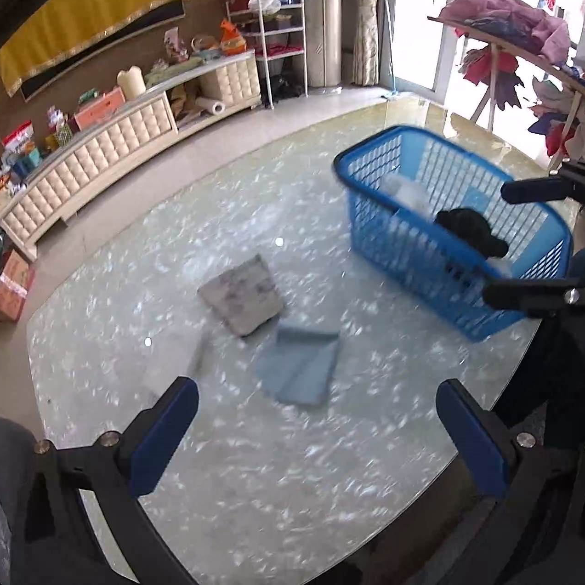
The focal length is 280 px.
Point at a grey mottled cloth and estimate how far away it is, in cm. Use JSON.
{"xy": [242, 295], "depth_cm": 32.8}
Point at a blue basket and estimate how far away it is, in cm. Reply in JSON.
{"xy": [403, 139], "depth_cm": 31.7}
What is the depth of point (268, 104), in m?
1.456
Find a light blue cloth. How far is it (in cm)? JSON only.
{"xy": [302, 366], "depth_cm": 29.5}
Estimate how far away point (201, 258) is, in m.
0.370
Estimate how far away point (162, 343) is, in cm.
29.3
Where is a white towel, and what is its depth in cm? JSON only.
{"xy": [405, 192], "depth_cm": 29.6}
